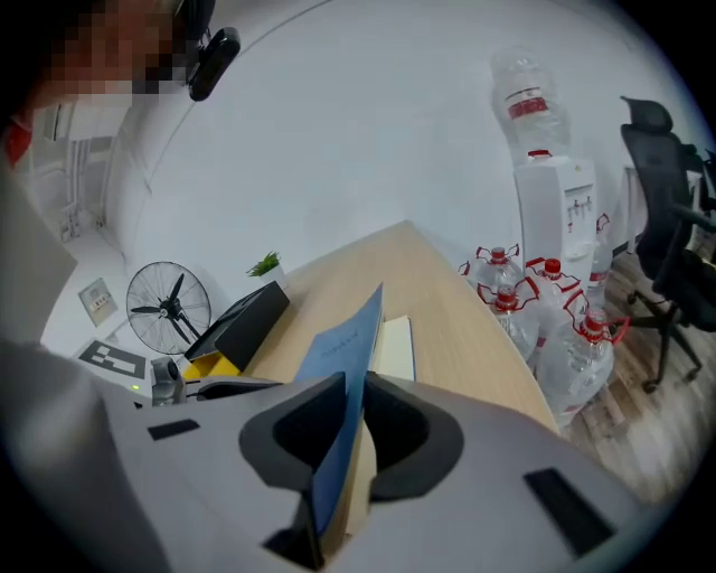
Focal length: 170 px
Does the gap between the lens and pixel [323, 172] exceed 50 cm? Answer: yes
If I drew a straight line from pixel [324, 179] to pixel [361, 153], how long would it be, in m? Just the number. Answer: 0.203
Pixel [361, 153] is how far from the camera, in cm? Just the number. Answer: 62.0
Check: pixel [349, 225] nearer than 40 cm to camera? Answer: no
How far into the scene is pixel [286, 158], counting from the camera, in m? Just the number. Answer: 0.652
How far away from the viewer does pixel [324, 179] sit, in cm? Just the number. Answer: 69.6
